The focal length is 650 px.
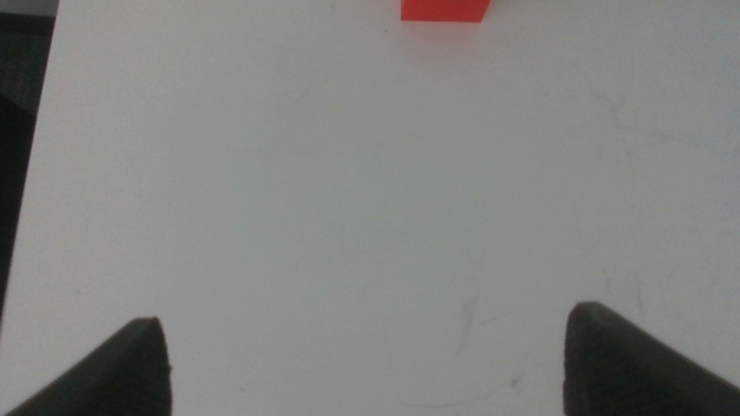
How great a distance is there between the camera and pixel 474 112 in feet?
1.260

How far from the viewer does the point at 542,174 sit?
377 mm

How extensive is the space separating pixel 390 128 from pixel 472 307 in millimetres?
113

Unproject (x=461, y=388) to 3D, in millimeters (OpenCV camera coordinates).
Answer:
(49, 96, 351)

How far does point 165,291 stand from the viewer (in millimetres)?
359

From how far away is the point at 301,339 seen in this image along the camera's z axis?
0.355 metres

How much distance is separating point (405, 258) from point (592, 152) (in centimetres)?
12.6

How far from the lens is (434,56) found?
391mm

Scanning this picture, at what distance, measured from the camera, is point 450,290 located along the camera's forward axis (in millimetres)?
362

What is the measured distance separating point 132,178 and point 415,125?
0.167m

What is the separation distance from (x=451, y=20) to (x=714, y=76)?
16.0cm

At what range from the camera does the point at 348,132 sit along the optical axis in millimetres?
381

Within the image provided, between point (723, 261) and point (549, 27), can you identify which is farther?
point (549, 27)

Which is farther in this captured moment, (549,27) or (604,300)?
(549,27)

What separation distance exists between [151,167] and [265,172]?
66mm

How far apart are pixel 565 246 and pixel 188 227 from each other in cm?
21.3

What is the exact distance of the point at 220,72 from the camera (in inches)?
15.24

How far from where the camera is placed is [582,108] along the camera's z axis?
1.267 feet

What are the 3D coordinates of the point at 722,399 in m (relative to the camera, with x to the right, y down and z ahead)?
(0.044, 0.024, 0.082)

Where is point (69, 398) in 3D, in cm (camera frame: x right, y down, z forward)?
(-4.0, 2.5, 8.6)

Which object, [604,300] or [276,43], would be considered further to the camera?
[276,43]
